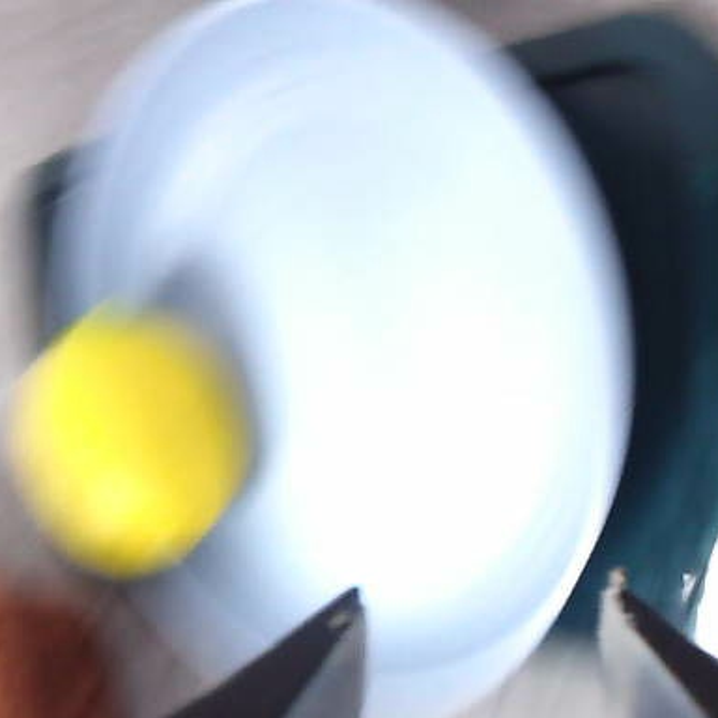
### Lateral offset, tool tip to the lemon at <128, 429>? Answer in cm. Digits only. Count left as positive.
10.2

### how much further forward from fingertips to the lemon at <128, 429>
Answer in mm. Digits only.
120

